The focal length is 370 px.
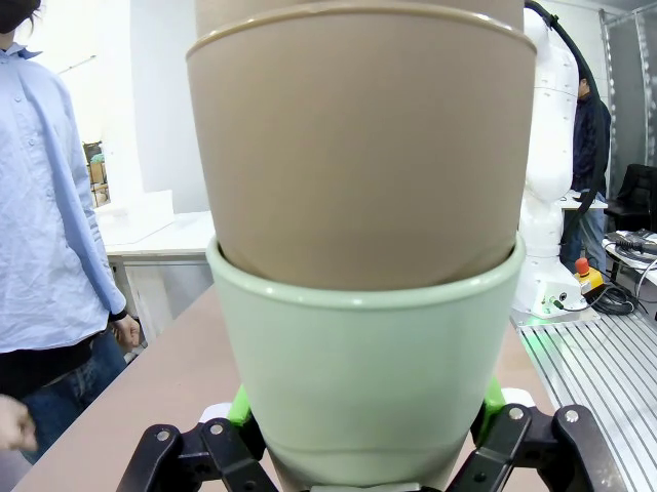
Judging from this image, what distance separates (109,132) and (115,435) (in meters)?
1.843

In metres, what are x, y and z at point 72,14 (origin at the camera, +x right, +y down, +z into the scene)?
(-2.558, -2.372, 2.512)

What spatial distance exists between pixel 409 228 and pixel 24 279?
60.0 centimetres

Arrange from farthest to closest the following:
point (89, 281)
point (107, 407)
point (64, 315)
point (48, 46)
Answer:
point (48, 46)
point (89, 281)
point (64, 315)
point (107, 407)

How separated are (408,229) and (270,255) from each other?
2.5 centimetres

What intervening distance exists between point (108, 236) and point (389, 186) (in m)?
1.631

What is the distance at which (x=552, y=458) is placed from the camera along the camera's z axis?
0.078 m

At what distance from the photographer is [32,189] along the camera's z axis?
1.471ft

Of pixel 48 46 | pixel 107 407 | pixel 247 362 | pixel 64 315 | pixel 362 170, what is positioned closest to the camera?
pixel 362 170

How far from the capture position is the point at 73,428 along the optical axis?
367 millimetres

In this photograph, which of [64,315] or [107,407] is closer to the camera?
[107,407]

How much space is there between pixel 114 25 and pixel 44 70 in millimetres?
1466

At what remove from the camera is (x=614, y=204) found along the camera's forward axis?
2.264 m

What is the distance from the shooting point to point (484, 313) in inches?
2.70

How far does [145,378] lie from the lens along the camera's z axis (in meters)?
0.486

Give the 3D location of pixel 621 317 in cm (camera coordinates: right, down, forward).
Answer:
(75.6, 16.8, 74.3)

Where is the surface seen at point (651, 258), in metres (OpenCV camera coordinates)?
(0.950, 0.019, 0.803)

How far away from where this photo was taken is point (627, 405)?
1.545 feet

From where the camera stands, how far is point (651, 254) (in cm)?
82.3

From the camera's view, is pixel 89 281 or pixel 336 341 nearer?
pixel 336 341

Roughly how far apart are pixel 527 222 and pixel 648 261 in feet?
1.517

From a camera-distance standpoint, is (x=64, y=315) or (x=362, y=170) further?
(x=64, y=315)

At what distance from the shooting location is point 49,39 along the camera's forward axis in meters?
2.584
